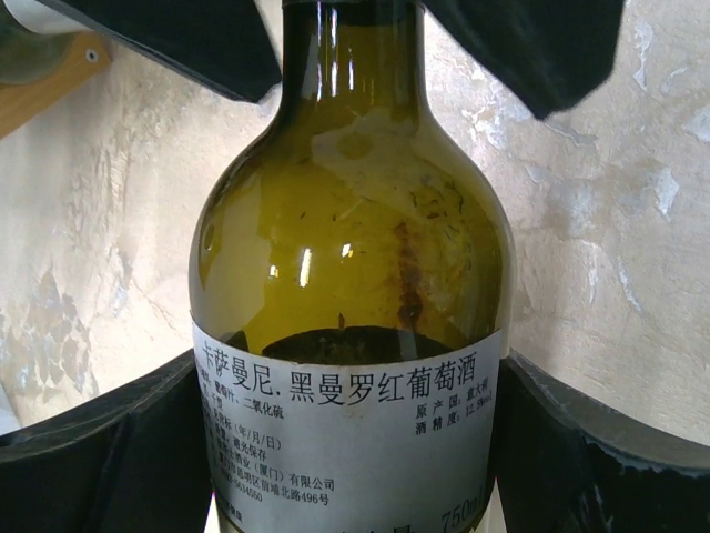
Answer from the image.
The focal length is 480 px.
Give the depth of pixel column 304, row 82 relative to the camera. 3.6 in.
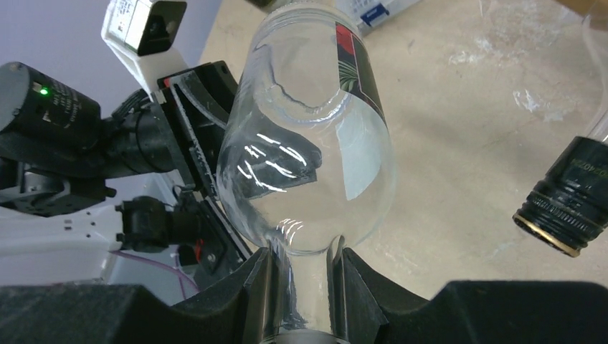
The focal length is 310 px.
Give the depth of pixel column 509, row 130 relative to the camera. 11.1 in.
